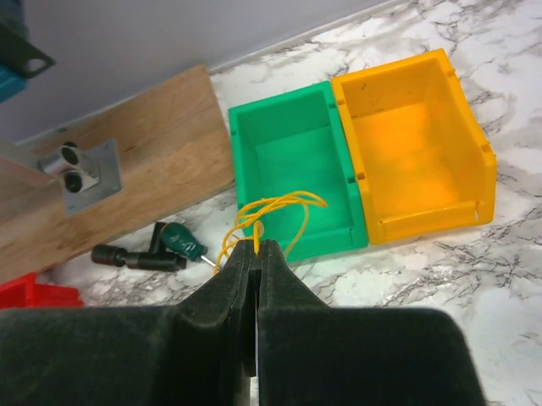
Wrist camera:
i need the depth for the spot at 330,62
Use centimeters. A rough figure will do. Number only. 47
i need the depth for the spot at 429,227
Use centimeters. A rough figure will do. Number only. 33
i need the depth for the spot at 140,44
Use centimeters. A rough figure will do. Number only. 48
